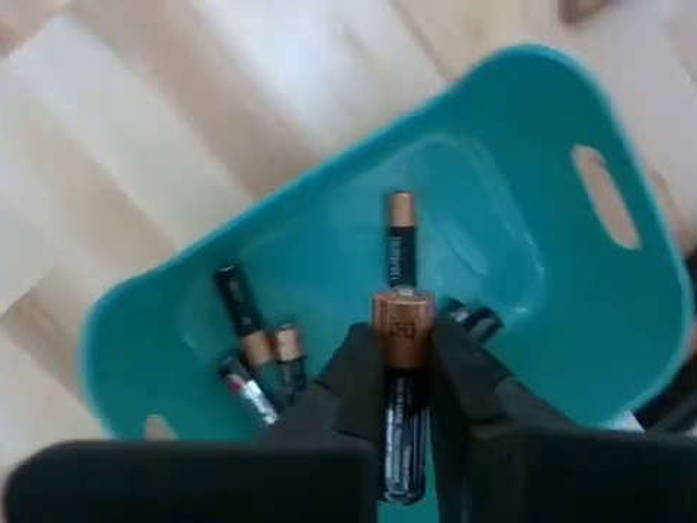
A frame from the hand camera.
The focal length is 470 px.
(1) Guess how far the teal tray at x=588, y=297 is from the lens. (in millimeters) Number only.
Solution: 218
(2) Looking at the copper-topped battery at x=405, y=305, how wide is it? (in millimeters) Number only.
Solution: 11
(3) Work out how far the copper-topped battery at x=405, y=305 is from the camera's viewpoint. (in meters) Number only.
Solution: 0.094
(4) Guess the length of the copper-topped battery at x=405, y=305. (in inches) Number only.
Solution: 0.7
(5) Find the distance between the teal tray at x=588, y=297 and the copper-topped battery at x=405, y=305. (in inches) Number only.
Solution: 6.4
